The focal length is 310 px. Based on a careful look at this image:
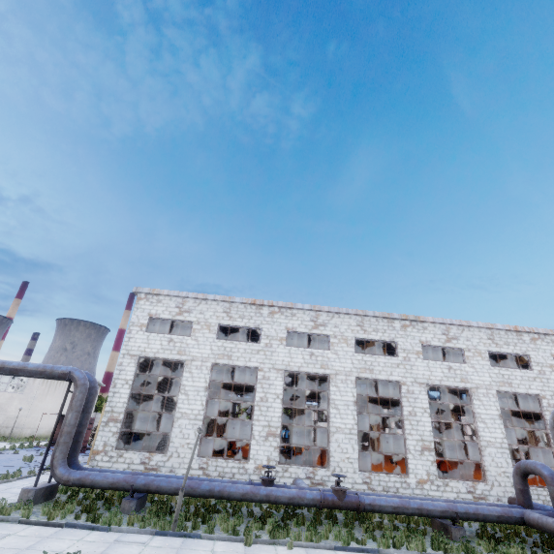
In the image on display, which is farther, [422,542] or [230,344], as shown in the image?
[230,344]

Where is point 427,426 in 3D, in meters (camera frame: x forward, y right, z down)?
(18.43, 8.94, 9.06)

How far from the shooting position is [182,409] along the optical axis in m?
17.6

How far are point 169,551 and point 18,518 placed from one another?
5.50 meters

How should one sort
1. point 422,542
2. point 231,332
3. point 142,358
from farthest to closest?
point 231,332, point 142,358, point 422,542

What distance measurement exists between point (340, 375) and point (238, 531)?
10.7 m

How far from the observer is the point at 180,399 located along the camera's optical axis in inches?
702

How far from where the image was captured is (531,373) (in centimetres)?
2051

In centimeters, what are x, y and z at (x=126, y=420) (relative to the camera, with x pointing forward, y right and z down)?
(1973, -987, 956)

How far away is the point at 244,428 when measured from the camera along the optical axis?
73.2m

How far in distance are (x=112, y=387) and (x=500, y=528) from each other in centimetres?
2121

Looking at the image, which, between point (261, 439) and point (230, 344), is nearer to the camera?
point (261, 439)

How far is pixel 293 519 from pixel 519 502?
35.3ft

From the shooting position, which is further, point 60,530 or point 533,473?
point 533,473

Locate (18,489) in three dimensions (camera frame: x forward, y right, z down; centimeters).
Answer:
(1385, -1206, 1003)

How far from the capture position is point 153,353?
61.9 feet

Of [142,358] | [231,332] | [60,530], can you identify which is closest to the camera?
[60,530]

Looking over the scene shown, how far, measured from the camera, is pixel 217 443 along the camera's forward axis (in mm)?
27590

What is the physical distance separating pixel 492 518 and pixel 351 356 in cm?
956

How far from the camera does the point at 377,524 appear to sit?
13146mm

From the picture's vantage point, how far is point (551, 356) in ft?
69.4

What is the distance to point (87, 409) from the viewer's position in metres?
14.2

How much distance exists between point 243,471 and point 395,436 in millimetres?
45645
